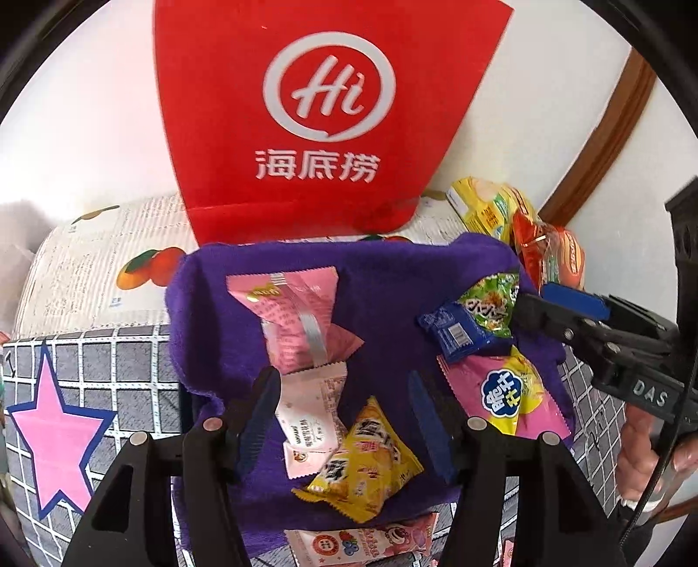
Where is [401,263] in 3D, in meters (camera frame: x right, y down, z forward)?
(0.053, -0.036, 0.241)

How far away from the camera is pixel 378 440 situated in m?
0.14

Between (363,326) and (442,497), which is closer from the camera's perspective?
(442,497)

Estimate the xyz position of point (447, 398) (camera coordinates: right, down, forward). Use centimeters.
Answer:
(3.7, 3.5, 8.8)

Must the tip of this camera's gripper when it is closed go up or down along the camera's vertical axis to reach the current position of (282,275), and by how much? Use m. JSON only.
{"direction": "up", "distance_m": 0.053}

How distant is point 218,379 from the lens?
0.17 meters

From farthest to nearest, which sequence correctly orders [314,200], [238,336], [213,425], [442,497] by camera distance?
[314,200]
[238,336]
[442,497]
[213,425]

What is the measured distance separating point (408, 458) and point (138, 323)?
0.25m

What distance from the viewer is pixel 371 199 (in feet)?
0.75

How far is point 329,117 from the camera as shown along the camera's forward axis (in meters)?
0.15

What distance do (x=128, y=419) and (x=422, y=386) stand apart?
21.0 centimetres

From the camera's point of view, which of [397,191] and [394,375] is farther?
[397,191]

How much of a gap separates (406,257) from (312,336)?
130 mm

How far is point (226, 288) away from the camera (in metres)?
0.20

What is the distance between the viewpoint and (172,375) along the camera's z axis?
6.74 inches

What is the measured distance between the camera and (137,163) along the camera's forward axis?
0.704 feet

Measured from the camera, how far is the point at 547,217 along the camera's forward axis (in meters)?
0.49

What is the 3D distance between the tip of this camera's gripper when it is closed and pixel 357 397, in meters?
0.07

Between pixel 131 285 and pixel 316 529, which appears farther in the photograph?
pixel 131 285

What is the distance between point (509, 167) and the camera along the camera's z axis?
0.37 meters

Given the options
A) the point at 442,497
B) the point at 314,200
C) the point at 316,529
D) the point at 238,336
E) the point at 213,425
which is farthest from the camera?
the point at 314,200

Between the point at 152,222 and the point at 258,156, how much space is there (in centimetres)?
17.4

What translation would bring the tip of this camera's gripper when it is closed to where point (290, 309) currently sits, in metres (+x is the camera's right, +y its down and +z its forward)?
(-0.031, -0.031, 0.023)

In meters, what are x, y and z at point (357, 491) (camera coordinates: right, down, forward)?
(0.007, 0.100, 0.116)

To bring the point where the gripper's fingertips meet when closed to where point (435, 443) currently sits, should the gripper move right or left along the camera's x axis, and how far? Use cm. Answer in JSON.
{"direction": "right", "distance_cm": 3.0}

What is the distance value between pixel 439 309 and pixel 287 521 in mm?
206

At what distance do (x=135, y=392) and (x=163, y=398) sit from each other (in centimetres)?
2.7
